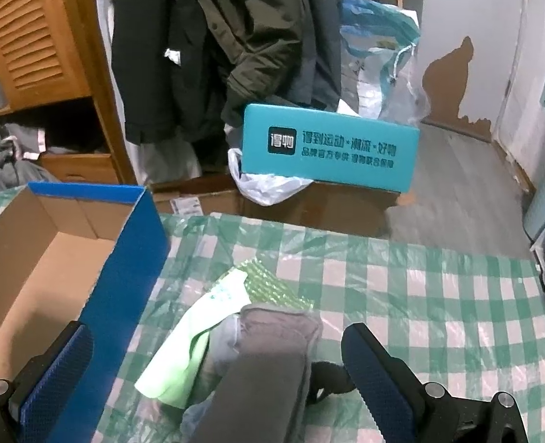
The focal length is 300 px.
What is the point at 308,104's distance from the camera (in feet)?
1.820

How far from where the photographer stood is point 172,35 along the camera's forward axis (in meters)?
0.508

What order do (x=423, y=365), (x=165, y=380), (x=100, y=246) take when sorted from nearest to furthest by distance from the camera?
(x=165, y=380) → (x=423, y=365) → (x=100, y=246)

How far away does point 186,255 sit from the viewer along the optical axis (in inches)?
14.53

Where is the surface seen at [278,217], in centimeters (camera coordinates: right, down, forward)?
(1.4, -0.9, 68.1)

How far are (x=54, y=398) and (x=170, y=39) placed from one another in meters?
0.644

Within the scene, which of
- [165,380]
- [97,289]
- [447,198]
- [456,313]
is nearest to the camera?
[97,289]

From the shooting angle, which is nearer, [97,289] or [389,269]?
[97,289]

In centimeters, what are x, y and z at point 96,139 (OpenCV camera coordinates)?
(-67.0, -33.7, 98.8)

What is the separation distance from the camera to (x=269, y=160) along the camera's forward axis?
0.561 m

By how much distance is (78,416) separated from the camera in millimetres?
187

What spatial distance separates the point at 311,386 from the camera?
250mm

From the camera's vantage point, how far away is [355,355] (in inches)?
3.72

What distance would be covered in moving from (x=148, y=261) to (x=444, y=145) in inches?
61.40

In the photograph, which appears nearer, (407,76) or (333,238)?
(333,238)

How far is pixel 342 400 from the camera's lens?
27.4 centimetres

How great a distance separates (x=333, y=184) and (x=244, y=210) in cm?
27.6

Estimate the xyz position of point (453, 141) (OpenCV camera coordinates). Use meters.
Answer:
(1.031, -0.453, 1.411)

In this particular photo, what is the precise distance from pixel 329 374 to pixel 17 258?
0.442 metres

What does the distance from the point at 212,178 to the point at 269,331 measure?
643 mm

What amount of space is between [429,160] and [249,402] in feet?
4.477

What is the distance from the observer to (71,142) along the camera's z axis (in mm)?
932
